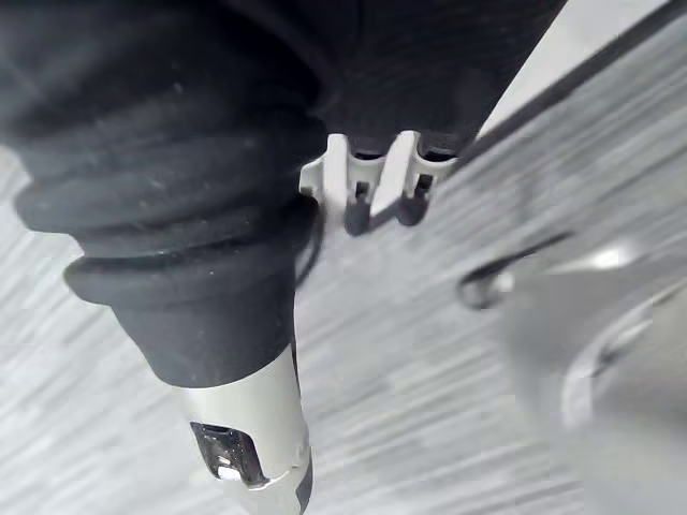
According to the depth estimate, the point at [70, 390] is 84cm from the camera.
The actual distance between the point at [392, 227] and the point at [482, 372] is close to 28cm.
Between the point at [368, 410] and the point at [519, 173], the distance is 47cm.
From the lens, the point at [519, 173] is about 53cm away.
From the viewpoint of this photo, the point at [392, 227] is 59cm away.
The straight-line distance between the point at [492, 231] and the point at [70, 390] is 106cm.
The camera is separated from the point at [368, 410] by 57cm.
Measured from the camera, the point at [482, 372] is 52cm away.
